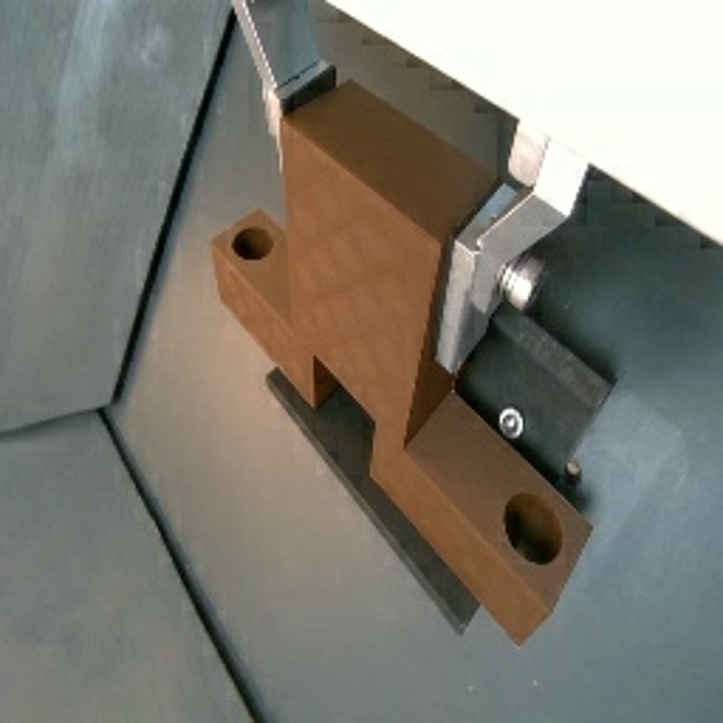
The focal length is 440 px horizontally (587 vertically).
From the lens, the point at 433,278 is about 0.11 m away.
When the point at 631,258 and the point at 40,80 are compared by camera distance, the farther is the point at 40,80.
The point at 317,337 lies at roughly 0.17 m from the camera.
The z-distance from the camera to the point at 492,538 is 0.14 m.
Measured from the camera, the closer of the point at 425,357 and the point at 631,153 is the point at 631,153.
